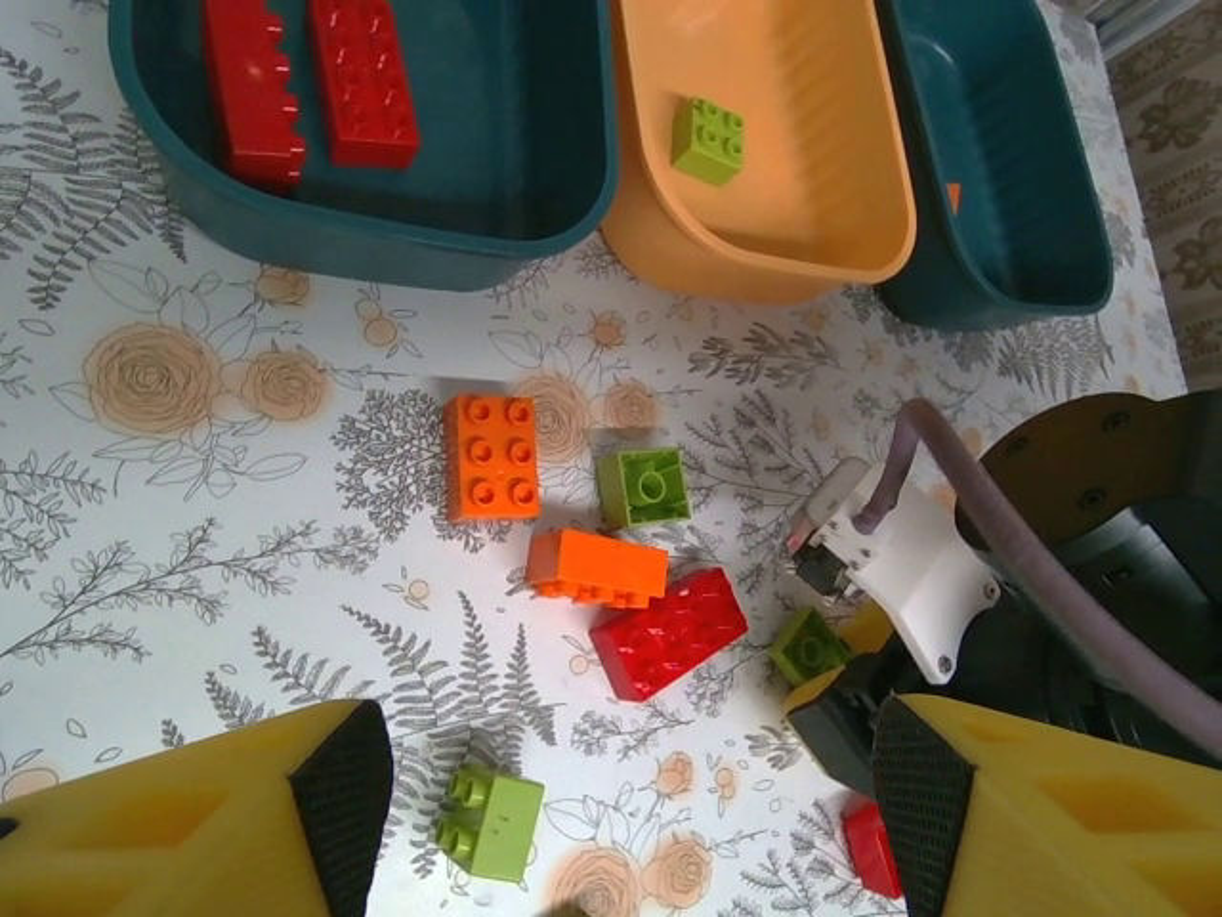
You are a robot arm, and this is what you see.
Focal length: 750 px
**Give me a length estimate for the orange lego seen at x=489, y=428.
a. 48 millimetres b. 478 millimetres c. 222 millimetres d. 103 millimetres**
a

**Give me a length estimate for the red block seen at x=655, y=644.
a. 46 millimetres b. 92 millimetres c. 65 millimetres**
c

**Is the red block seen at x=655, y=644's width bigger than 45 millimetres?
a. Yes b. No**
b

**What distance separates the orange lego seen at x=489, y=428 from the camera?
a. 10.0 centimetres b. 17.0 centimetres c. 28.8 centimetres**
c

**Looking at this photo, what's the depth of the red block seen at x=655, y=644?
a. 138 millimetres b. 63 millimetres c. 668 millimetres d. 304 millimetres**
d

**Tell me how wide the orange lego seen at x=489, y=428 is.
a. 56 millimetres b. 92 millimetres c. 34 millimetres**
c

